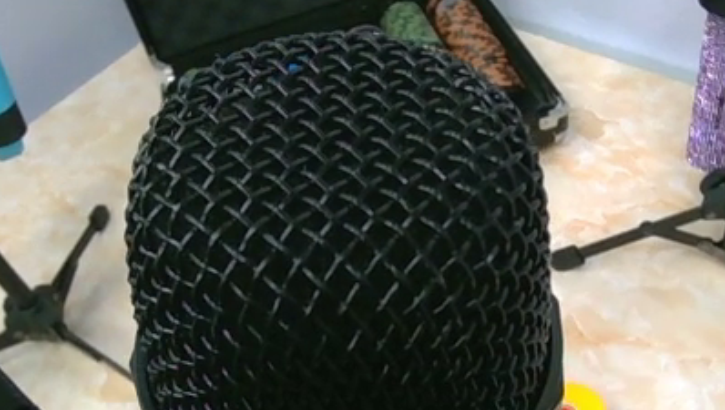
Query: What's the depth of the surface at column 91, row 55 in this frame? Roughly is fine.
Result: 86 cm
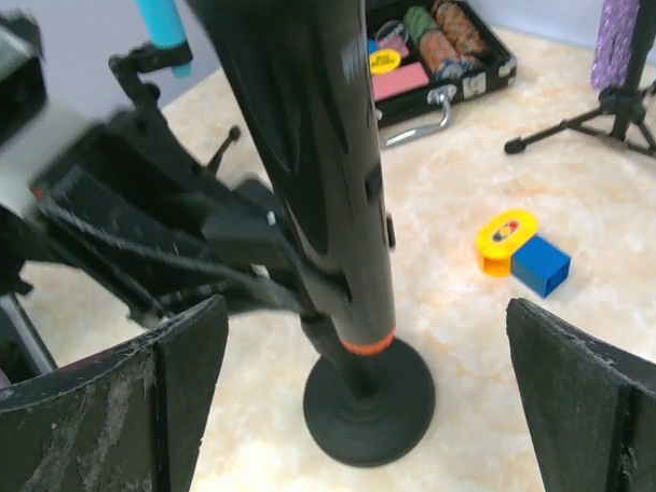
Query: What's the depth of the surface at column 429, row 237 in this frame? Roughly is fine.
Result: 47 cm
